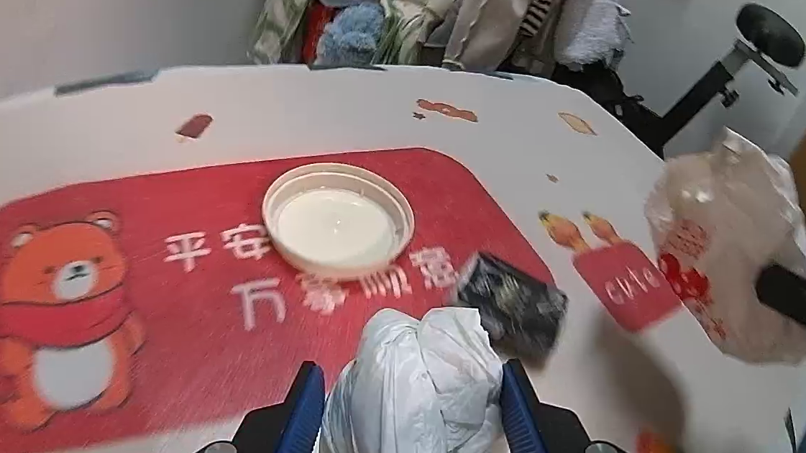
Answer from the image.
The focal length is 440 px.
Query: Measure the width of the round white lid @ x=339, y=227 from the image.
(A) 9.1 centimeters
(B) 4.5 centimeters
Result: A
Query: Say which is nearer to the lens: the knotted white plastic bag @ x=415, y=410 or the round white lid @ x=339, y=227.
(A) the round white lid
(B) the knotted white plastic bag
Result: B
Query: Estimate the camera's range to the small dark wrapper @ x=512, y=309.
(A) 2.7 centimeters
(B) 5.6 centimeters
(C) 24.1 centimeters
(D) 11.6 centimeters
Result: C
